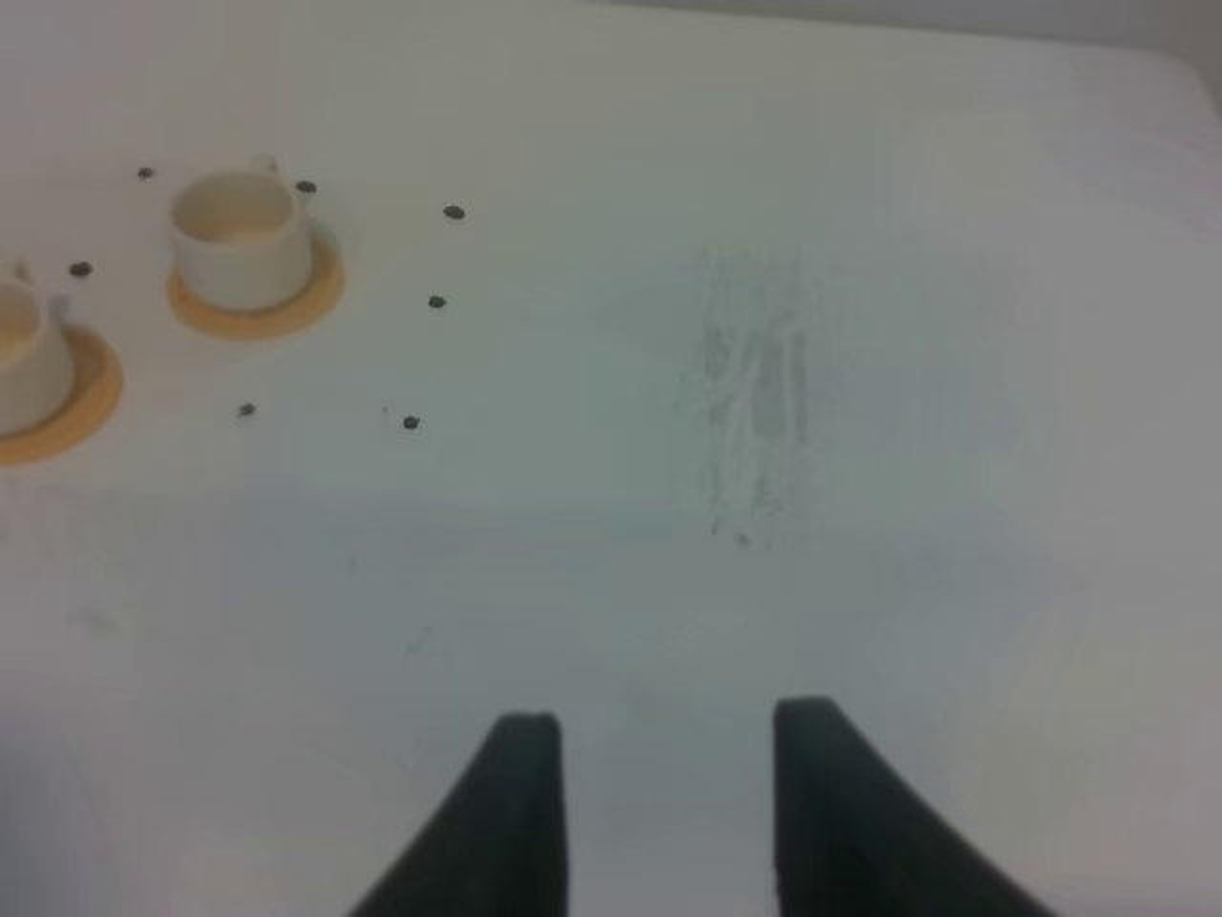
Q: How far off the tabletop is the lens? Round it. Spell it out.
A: thirty-three centimetres
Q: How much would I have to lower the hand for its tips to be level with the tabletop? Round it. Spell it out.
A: twenty-two centimetres
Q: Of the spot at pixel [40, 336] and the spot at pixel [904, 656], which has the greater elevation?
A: the spot at pixel [40, 336]
